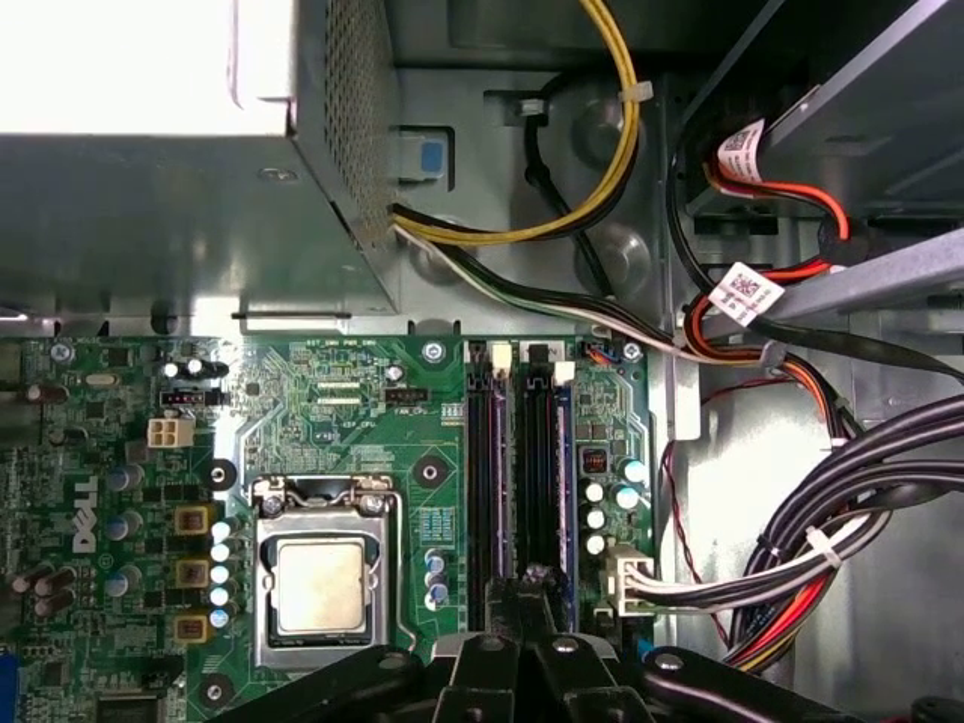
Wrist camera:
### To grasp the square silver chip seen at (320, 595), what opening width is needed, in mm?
Best guess: 32 mm.

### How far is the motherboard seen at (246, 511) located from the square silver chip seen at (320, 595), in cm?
~4.0 cm

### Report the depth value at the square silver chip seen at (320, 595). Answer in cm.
20.5 cm or so.

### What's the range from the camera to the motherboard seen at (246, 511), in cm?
Somewhere near 21.1 cm.

